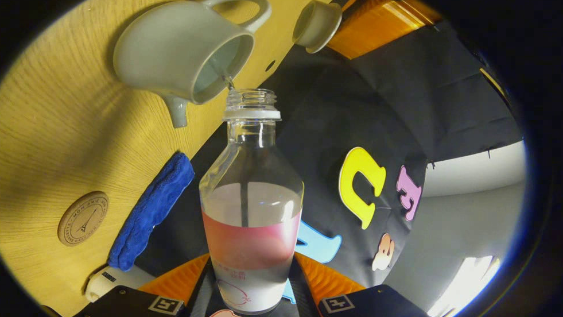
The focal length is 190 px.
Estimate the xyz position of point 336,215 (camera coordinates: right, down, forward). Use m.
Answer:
(0.199, 0.221, 0.599)

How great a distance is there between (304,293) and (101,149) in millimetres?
191

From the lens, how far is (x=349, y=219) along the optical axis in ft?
2.063

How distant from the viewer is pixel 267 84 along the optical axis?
2.137 ft

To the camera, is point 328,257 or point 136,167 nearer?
point 136,167

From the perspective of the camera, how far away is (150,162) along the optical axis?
0.216m

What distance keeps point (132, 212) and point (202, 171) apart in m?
0.256

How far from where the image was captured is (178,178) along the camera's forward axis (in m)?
0.310

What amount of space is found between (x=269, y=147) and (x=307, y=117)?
65.9 cm

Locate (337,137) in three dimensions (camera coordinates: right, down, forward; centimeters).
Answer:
(24.2, -10.4, 75.2)

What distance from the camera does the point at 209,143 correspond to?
0.499 meters

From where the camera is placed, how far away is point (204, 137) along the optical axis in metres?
0.436

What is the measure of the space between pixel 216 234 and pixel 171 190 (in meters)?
0.294

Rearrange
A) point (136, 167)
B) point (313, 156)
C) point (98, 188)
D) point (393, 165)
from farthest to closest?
point (393, 165), point (313, 156), point (136, 167), point (98, 188)

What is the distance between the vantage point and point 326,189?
61.1 centimetres

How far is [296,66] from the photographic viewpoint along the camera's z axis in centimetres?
64.0

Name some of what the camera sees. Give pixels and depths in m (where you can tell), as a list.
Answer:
- folded blue cloth (151, 211): 0.263 m
- round wooden coaster (82, 218)
- pale teapot (180, 49)
- clear water bottle (250, 193)
- teapot lid (316, 24)
- wooden table (54, 119)
